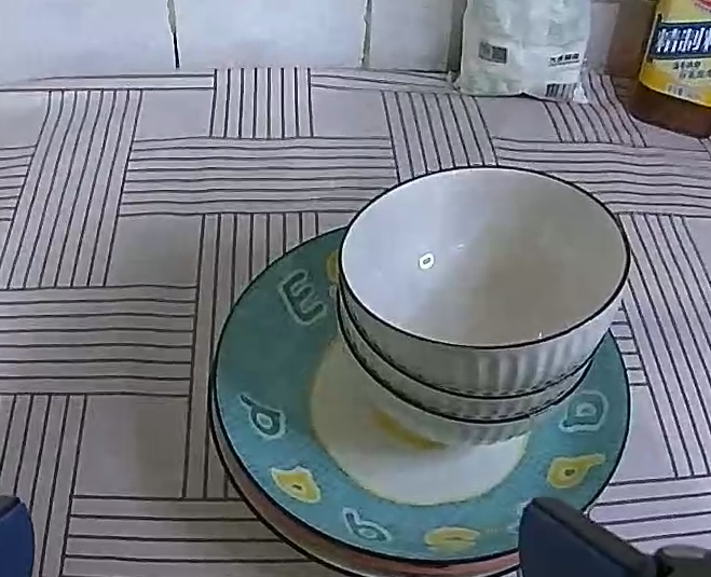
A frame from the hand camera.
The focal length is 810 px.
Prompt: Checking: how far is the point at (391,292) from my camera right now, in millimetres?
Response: Close to 344 millimetres.

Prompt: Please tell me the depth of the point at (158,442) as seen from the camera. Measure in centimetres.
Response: 39.7 centimetres.

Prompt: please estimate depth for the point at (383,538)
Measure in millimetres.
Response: Roughly 328 millimetres from the viewpoint.

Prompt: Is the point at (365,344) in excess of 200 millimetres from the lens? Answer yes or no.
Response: Yes

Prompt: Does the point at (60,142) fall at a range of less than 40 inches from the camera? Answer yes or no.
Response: Yes

